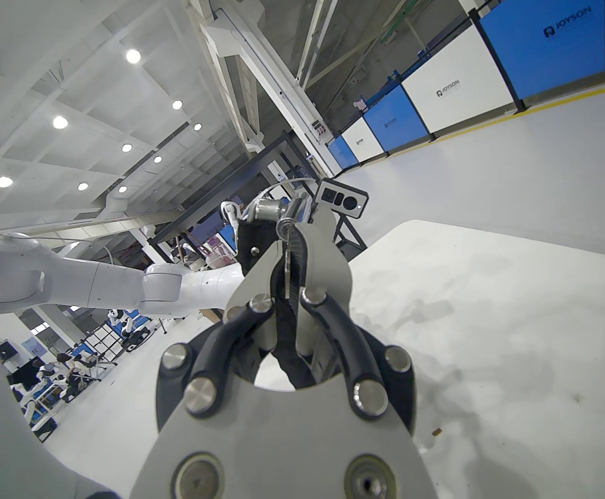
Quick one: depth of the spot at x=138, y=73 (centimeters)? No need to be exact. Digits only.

359

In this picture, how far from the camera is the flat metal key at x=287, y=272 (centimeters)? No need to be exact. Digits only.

12

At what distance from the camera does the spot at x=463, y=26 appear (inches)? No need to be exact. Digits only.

99

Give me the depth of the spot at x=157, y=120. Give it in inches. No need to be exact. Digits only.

188

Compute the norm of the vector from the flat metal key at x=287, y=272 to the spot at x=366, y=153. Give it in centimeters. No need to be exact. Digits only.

580

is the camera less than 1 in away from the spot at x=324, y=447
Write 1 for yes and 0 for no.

0

